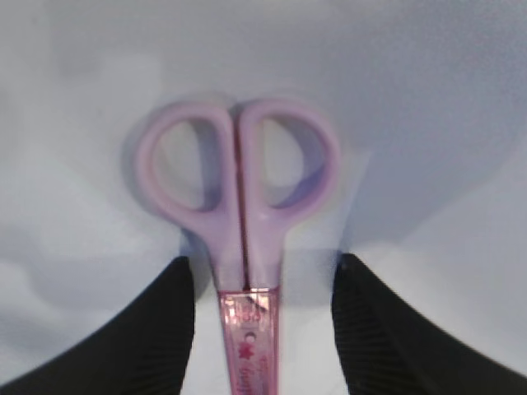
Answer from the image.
Work out how far the scissors at (244, 210) is from the camera's viewpoint. Spell it out.
four inches
wrist view, fingers at the scissors at (244, 210), up or down?
up
